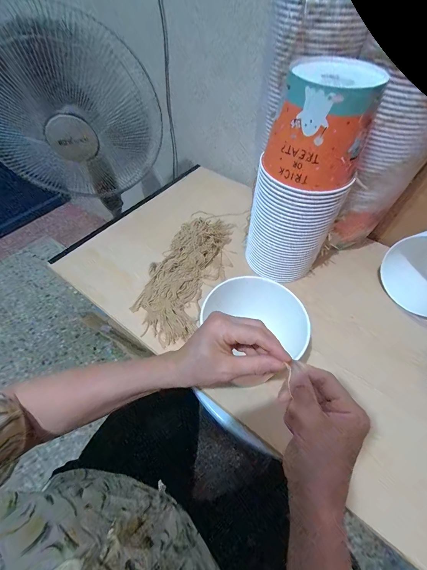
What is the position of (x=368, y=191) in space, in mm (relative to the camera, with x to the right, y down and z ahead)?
(311, -187, 508)

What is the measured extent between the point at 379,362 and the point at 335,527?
34.4 centimetres

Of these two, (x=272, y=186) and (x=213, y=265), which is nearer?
(x=272, y=186)

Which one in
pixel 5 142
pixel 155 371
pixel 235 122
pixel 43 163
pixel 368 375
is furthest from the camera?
pixel 235 122

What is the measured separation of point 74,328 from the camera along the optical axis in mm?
1253

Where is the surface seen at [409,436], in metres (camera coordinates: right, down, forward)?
(0.306, 0.237, 0.397)

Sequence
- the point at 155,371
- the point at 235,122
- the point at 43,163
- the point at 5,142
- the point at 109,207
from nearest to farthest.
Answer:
the point at 155,371 → the point at 5,142 → the point at 43,163 → the point at 235,122 → the point at 109,207

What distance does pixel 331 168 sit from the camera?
15.32 inches

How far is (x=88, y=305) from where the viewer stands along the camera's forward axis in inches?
51.27

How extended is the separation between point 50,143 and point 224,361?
2.248ft

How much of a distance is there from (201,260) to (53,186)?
52.3cm

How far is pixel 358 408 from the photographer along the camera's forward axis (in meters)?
0.252

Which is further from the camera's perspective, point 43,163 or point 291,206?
point 43,163

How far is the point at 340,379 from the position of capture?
47.7 centimetres

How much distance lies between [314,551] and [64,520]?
22.6 cm

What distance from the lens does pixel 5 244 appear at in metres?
1.562

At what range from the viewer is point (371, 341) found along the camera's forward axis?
0.515 m

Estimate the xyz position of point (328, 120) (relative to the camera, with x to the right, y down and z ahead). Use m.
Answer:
(0.154, -0.221, 0.342)

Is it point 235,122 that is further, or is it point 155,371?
point 235,122

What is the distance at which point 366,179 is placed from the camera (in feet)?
1.603

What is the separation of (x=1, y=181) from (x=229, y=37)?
72.1 cm

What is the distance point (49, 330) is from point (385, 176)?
1.439m

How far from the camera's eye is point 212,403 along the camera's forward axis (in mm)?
458
